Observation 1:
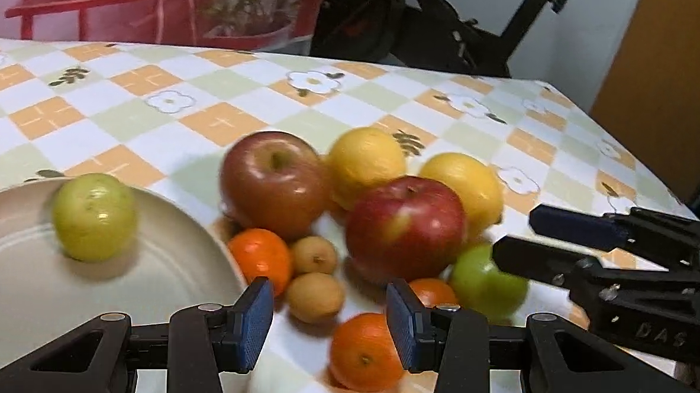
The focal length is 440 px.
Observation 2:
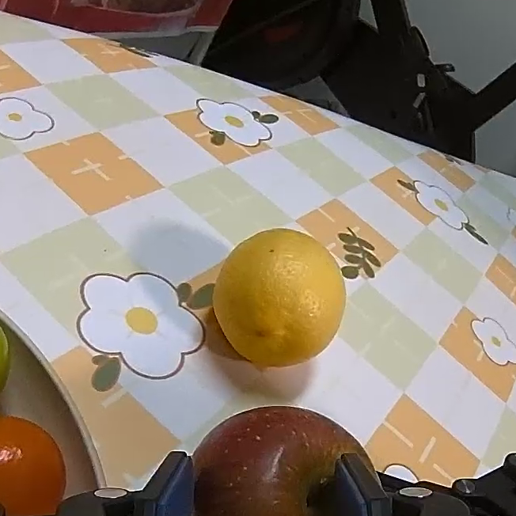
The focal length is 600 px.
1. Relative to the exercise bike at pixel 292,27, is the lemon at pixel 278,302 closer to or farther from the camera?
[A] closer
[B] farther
[A]
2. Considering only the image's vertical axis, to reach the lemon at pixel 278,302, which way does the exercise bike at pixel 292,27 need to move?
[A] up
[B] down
[B]
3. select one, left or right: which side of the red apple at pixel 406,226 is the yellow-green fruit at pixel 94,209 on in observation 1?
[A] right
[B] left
[B]
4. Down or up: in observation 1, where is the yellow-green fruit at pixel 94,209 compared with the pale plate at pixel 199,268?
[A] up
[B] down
[A]
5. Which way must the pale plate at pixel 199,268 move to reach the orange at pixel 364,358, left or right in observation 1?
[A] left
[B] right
[B]
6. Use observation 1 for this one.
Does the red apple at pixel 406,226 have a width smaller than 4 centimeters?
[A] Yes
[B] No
[B]
